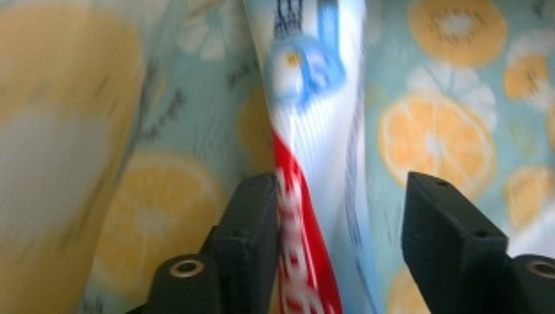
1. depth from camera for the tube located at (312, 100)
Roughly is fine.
Around 5 inches
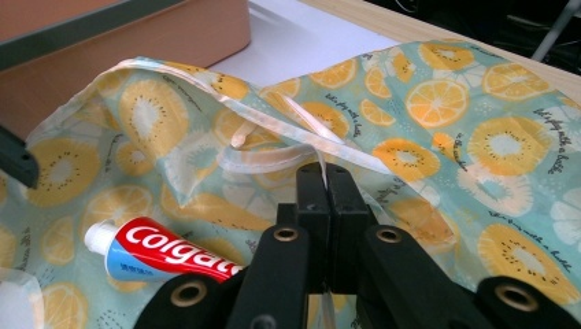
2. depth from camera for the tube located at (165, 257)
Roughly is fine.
Around 6 inches
